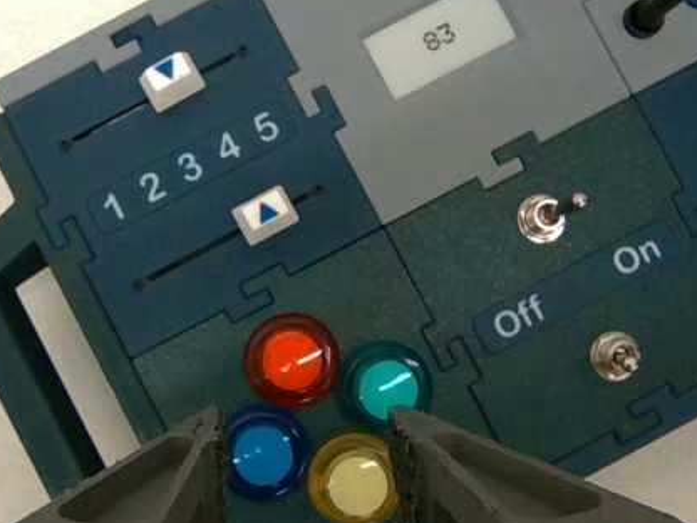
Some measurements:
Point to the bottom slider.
(263,215)
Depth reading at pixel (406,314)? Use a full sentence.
The depth of pixel (406,314) is 25.6 cm.
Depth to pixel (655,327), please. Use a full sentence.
The scene depth at pixel (655,327) is 26.5 cm.
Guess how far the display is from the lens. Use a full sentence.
The picture puts the display at a depth of 26.8 cm.
